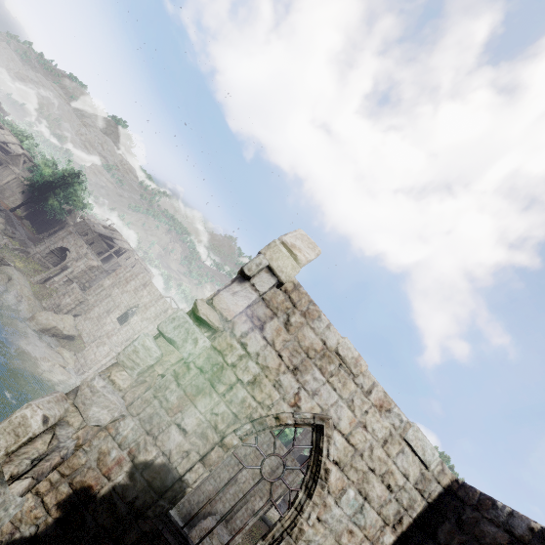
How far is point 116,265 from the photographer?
178ft

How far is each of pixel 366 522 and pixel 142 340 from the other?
534 cm

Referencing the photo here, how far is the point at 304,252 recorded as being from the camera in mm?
4610

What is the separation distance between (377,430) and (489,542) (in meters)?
2.12

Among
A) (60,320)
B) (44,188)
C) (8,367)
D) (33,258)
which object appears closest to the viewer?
(8,367)

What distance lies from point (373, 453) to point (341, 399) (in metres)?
1.15

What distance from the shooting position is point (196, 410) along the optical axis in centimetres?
522

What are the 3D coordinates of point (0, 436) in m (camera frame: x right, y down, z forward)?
(-1.85, 1.12, 2.07)

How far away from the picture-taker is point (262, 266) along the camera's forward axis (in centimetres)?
416

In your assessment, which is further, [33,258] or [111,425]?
[33,258]

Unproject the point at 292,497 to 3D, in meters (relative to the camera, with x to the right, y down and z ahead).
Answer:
(3.23, 36.28, 48.91)

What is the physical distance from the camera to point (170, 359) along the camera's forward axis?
3.53 m

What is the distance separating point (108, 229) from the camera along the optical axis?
57090mm

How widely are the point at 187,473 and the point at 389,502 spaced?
3.73 m

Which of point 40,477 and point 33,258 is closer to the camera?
point 40,477

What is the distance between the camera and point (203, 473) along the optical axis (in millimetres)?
5068

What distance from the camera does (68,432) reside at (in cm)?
246

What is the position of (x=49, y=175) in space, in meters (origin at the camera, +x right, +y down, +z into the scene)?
(-34.94, -15.07, 49.11)

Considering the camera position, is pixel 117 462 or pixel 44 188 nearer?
pixel 117 462

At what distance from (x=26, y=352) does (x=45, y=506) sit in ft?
88.5

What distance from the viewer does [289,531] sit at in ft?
16.9

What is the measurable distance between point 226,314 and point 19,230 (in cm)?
5496

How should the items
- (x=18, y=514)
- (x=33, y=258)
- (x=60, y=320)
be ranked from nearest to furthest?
(x=18, y=514), (x=60, y=320), (x=33, y=258)
